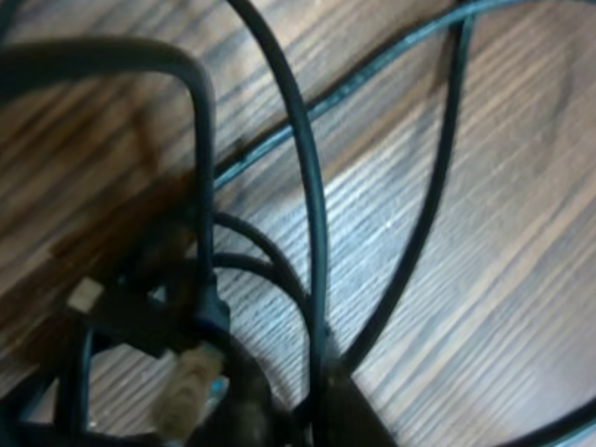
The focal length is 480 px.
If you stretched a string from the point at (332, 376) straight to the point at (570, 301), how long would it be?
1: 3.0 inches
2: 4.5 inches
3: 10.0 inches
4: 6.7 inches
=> 4: 6.7 inches
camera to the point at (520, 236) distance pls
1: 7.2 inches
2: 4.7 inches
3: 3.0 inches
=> 1: 7.2 inches
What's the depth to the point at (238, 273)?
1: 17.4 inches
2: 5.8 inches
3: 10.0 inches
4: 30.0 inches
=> 2: 5.8 inches
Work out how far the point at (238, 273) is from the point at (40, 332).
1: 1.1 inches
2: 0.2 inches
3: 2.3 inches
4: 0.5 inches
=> 3: 2.3 inches
